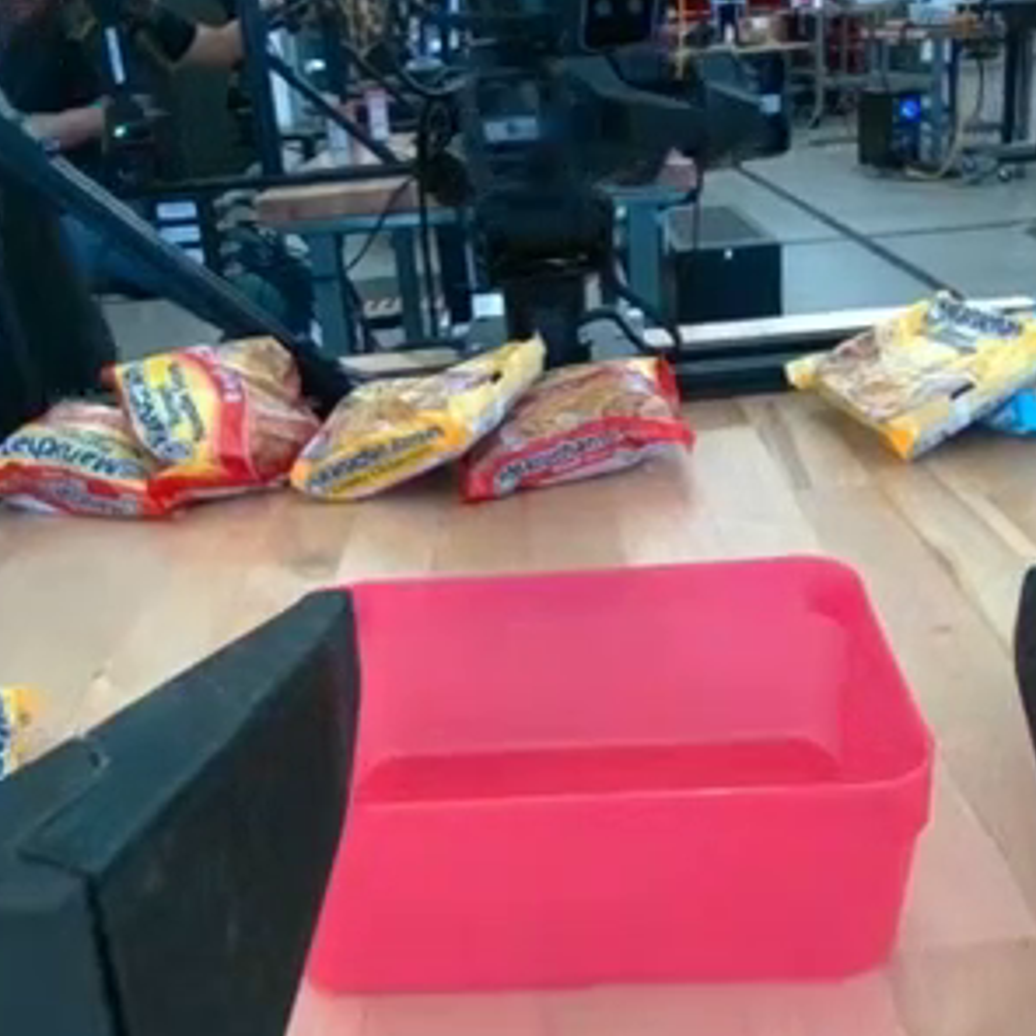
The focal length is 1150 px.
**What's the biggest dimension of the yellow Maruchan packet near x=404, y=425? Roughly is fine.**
Probably 14 cm.

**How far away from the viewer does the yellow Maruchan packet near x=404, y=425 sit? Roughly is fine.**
I'd estimate 61 cm.

